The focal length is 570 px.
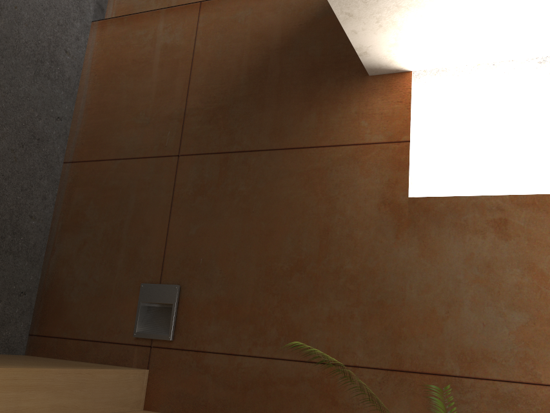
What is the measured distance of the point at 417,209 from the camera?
7.93 feet

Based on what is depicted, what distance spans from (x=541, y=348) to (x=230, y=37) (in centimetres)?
212

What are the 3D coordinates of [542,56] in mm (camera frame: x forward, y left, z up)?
(2370, -1123, 629)

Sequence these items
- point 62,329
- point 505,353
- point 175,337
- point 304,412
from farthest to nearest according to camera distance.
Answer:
point 62,329
point 175,337
point 304,412
point 505,353

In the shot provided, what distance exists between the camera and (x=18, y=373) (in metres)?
2.05

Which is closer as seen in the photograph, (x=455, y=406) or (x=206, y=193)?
(x=455, y=406)

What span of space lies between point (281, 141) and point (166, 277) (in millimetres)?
875

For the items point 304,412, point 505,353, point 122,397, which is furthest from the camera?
point 122,397

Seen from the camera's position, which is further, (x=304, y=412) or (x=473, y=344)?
(x=304, y=412)

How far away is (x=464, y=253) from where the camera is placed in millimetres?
2296

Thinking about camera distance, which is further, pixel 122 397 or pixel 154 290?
pixel 154 290

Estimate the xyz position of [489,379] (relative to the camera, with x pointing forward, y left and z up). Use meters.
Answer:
(2.14, -0.80, -0.64)

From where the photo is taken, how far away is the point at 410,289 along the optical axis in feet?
7.70

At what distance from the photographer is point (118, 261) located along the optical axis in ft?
9.79

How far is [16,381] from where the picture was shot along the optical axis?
2045mm

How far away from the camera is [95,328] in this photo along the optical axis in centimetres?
293

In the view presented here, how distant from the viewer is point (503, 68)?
249 cm

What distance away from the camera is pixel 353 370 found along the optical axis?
235cm

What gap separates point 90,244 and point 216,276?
0.81 m

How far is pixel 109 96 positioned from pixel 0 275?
3.76 feet

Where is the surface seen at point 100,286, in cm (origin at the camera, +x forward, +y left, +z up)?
(298, 90, -41)

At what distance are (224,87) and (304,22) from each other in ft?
1.75

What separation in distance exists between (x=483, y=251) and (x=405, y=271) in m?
0.32
